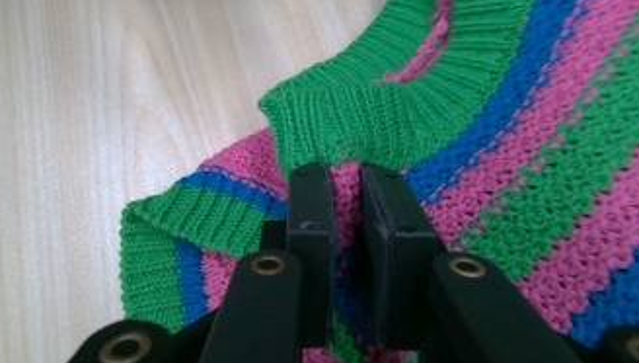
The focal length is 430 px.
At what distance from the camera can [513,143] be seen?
0.094 meters

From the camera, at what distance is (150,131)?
14.7 centimetres

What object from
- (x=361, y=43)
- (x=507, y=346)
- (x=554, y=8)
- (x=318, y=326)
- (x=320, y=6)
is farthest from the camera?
(x=320, y=6)

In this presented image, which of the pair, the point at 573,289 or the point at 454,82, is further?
the point at 454,82

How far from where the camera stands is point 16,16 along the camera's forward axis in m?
0.165

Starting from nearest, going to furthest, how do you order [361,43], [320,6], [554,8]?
[554,8] → [361,43] → [320,6]

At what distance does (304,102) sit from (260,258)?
5.3 cm

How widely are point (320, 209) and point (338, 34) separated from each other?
0.099 m

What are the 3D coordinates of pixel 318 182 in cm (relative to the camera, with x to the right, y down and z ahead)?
(0.0, 0.0, 9.1)

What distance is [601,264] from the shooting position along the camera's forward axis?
0.275 ft

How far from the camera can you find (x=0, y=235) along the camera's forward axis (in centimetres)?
13.6

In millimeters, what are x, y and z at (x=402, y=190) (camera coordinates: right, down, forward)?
(17, 2, 87)

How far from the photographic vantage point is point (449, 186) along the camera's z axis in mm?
96

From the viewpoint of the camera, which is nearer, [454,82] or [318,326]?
[318,326]

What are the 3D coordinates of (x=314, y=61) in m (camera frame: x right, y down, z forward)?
(-0.002, -0.044, 0.155)

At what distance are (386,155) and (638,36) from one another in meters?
0.059

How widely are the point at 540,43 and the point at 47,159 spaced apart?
0.156 metres

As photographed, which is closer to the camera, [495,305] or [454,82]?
[495,305]

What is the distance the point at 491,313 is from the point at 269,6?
143 mm

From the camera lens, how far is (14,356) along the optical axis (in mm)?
125

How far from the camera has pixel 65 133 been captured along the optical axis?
148 mm

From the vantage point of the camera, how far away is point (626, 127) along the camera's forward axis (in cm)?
8.9

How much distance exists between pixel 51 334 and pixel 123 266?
35mm
